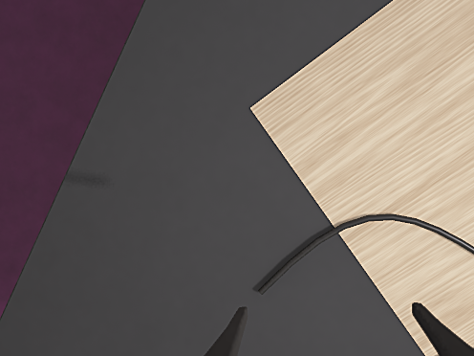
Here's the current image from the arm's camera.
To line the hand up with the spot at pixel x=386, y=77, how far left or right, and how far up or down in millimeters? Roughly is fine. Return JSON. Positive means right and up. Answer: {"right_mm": 57, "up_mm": 104}
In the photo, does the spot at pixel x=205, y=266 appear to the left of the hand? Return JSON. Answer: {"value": true}
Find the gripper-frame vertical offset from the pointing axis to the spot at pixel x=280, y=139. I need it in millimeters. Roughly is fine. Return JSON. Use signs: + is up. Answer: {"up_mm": 58}
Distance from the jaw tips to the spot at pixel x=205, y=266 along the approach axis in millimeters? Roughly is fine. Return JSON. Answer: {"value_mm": 177}
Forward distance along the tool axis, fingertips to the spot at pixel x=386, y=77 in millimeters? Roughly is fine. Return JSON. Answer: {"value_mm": 182}
